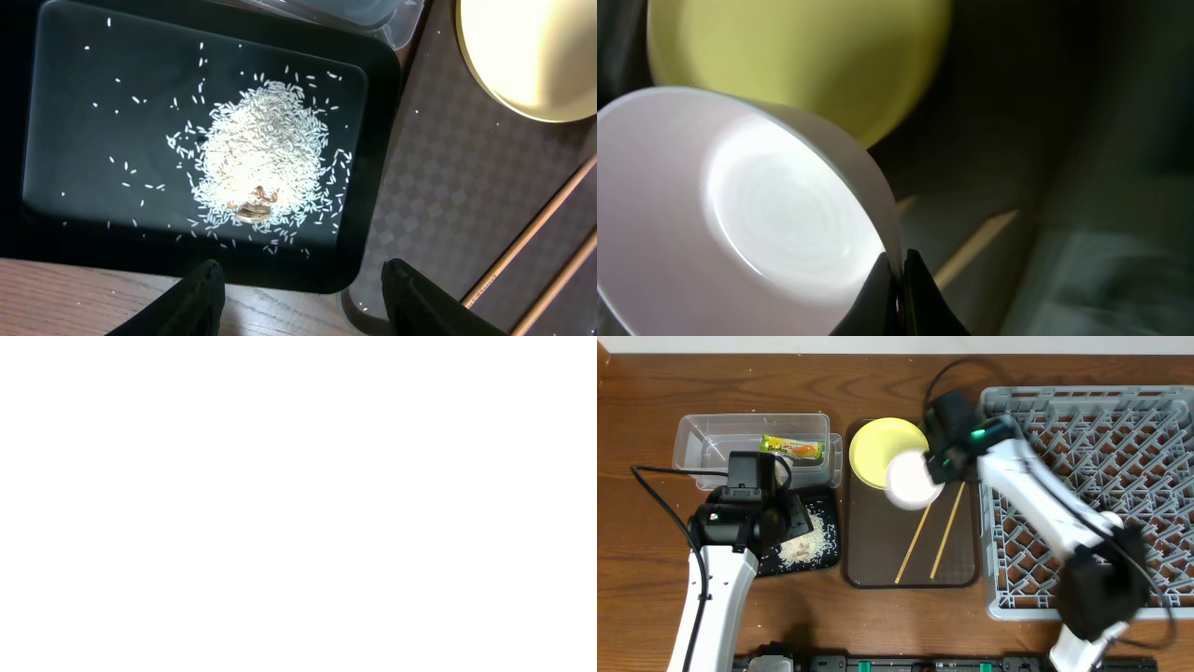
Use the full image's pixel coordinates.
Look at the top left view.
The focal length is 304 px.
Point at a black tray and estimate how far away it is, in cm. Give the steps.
Location: (56, 112)
Opposite edges: (29, 118), (383, 163)
Apparent size = sqrt((383 - 29)^2 + (163 - 118)^2) = 357 px
Real size ≈ 26.3 cm
Depth = focal length * real size / apparent size = 304 * 26.3 / 357 = 22.4 cm
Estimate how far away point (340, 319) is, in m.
0.27
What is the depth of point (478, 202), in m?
0.27
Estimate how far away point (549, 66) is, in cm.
25.8
